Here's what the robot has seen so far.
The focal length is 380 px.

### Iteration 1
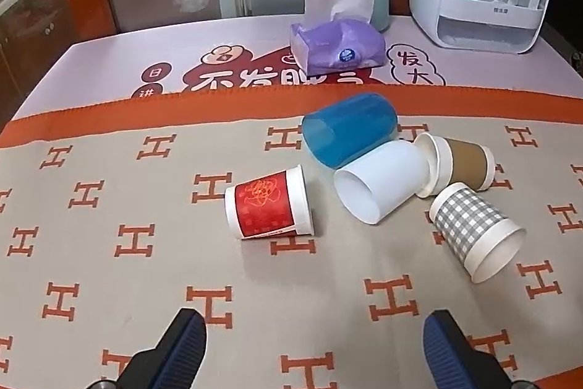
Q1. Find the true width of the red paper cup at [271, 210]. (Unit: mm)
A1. roughly 81mm


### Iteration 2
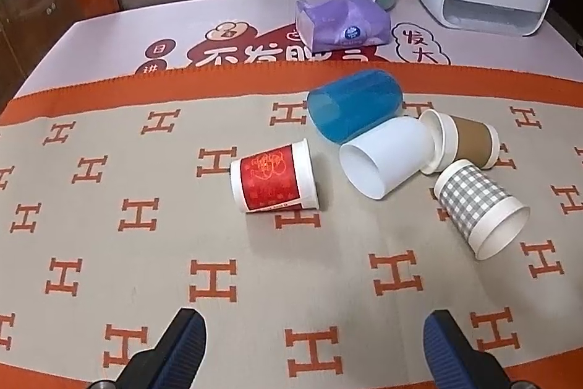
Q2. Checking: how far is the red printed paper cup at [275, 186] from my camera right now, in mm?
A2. roughly 363mm

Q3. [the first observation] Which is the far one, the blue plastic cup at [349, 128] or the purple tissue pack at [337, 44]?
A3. the purple tissue pack

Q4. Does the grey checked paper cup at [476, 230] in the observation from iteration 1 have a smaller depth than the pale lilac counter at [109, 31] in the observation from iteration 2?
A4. yes

